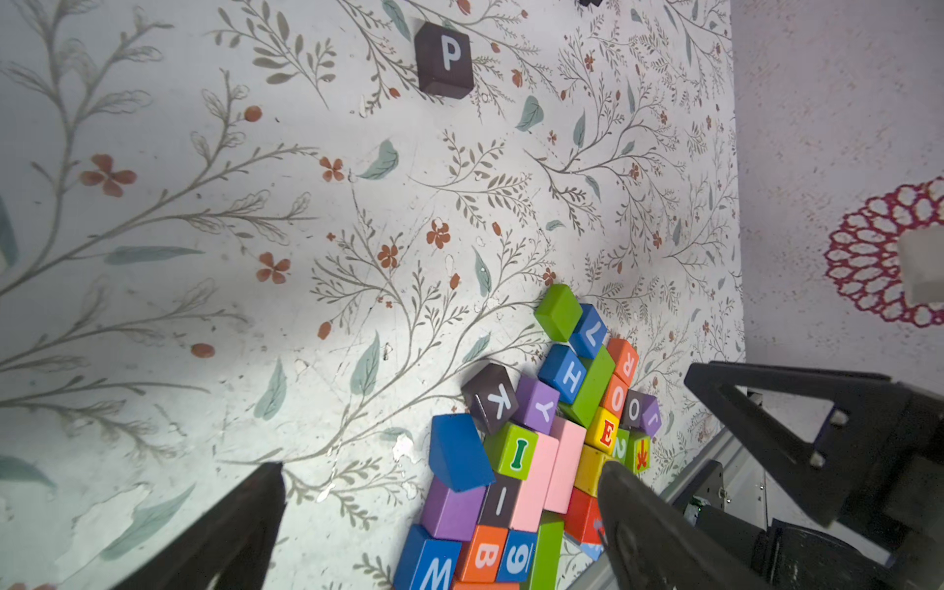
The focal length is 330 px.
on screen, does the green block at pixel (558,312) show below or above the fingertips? above
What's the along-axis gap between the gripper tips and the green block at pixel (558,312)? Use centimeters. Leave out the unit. 15.1
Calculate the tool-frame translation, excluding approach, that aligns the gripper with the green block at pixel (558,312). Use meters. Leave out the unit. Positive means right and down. [0.077, 0.036]
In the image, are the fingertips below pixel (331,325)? yes
